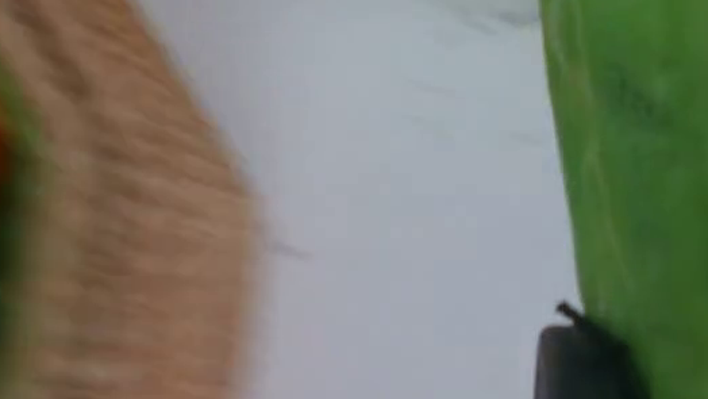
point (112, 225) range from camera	0.25 meters
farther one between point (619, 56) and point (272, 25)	point (272, 25)
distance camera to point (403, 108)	0.37 meters
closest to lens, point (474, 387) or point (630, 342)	point (630, 342)
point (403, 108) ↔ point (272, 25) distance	0.05 meters
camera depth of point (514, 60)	0.37 meters
